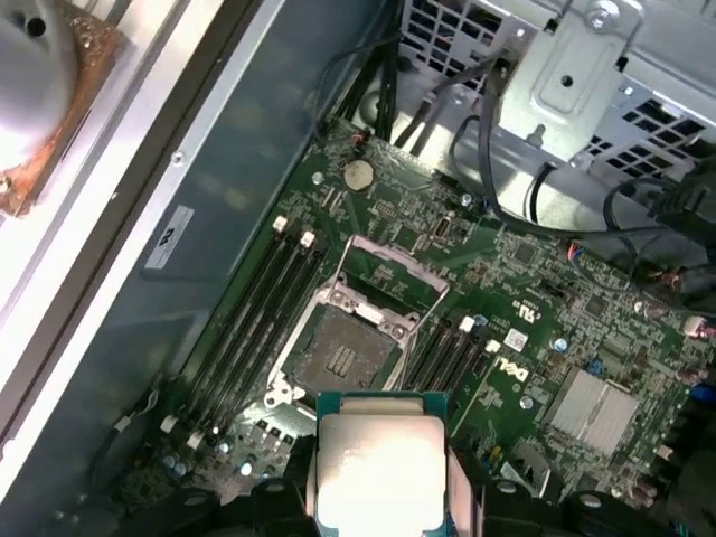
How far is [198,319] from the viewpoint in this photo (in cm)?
28.5

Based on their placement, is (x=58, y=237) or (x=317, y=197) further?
(x=58, y=237)

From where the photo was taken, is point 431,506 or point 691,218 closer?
point 431,506

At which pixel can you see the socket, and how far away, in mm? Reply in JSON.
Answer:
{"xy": [341, 352], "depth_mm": 296}

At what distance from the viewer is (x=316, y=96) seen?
0.864 ft

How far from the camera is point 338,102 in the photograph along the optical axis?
313mm

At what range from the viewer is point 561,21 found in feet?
0.721

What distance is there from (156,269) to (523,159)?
25.1 cm

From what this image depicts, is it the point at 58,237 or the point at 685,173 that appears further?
the point at 58,237

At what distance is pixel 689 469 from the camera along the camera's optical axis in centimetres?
27.7

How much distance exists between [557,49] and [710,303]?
0.204m

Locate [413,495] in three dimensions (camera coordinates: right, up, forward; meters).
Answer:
(0.019, -0.074, 0.147)

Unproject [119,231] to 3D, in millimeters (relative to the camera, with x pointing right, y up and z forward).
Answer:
(-81, 15, 150)

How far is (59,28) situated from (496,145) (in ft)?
1.042

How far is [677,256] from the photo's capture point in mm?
302

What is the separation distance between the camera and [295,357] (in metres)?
0.297

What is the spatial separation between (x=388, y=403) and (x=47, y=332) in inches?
4.70

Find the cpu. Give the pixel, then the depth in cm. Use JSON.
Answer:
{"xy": [380, 465], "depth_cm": 14.7}

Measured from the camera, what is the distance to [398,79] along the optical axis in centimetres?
32.2
